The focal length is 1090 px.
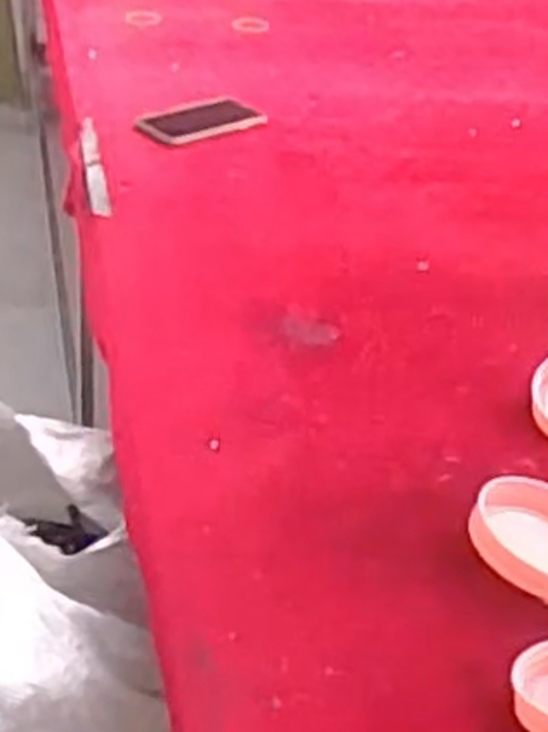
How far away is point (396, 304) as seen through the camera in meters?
0.930

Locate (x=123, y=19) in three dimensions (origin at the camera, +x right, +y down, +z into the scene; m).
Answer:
(-0.200, -0.452, 1.493)

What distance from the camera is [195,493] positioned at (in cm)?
71.1

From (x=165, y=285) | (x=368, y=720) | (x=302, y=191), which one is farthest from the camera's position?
(x=302, y=191)

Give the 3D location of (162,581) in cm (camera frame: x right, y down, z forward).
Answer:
(-6.8, 13.2, 65.2)

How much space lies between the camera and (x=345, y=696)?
590 mm

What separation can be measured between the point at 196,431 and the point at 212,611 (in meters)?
0.171

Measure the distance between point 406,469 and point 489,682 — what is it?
18.3cm

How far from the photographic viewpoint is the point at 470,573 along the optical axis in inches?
26.82

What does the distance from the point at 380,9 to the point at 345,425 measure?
983mm

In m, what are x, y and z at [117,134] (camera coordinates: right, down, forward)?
(-0.167, -0.242, 1.182)

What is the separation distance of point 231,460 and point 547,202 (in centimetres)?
54.8

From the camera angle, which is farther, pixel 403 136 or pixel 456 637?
pixel 403 136

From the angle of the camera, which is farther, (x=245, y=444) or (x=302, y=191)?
(x=302, y=191)

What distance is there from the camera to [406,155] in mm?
1172

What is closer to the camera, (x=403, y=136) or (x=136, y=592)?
(x=136, y=592)

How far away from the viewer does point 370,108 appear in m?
1.291

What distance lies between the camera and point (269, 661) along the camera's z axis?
604 mm

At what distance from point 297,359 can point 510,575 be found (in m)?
0.271

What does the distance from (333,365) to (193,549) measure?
0.237 meters

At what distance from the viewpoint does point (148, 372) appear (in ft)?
2.759

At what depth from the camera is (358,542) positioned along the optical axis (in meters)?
0.698

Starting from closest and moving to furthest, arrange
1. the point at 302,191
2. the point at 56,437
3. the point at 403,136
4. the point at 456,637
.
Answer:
1. the point at 456,637
2. the point at 56,437
3. the point at 302,191
4. the point at 403,136
